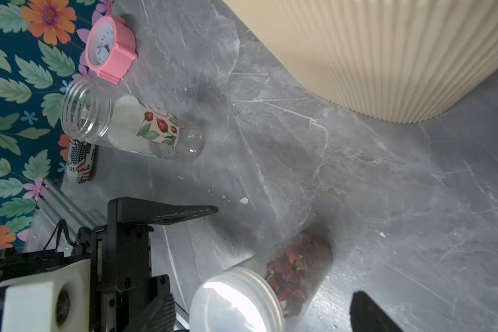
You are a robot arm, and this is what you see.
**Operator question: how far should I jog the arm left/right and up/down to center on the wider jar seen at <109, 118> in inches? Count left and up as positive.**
+6.4, +1.1

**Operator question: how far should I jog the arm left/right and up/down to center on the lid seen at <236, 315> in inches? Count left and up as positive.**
+0.4, -1.4

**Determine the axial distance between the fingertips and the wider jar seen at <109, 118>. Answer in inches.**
7.3

